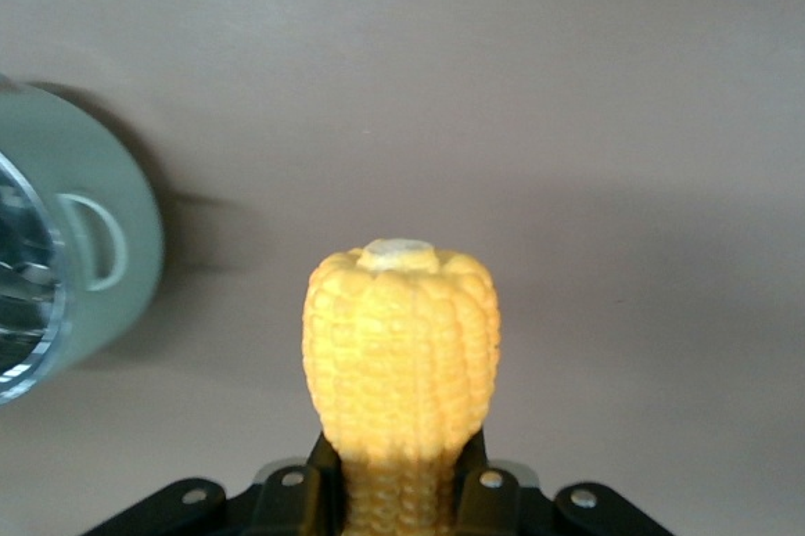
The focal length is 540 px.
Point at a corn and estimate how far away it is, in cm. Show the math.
Position in the image: (402, 312)
Edge pixels: (315, 407), (488, 407)
Size in pixels = 488 - 315 = 173 px
Physical size ≈ 4.2 cm
Distance = focal length × physical size / size in pixels = 540 × 4.2 / 173 = 13.1 cm
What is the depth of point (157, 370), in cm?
54.0
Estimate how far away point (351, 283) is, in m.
0.125
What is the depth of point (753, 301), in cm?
48.5
